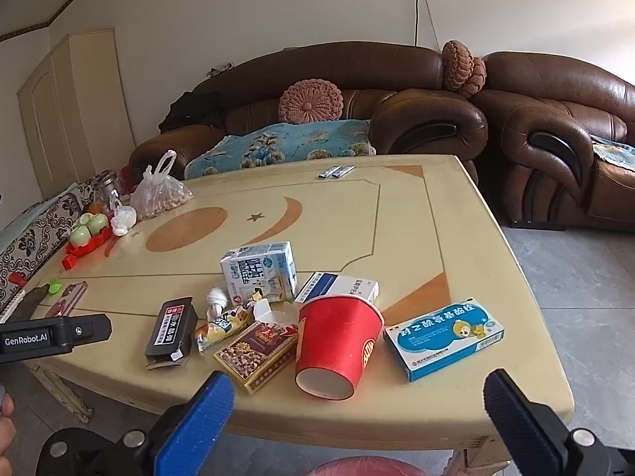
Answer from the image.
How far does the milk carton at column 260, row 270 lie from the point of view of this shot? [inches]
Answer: 14.2 inches
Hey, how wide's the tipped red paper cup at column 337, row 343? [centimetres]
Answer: 6.8 centimetres
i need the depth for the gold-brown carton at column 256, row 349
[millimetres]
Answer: 304 millimetres
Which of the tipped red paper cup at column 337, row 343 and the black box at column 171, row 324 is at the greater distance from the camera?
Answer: The black box
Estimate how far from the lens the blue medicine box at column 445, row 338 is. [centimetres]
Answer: 29.4 centimetres
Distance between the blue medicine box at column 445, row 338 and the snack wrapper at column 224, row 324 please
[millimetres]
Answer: 243 millimetres
